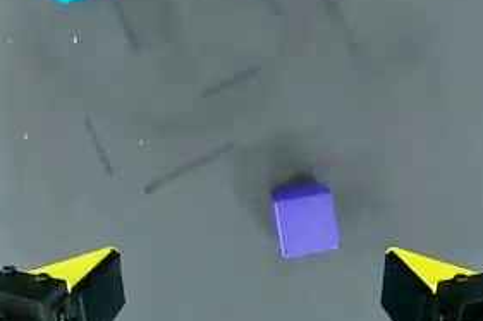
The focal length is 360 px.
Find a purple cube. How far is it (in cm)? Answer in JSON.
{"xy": [305, 218], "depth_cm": 17.6}
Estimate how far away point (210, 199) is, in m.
0.203
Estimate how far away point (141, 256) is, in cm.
20.0
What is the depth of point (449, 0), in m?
0.214
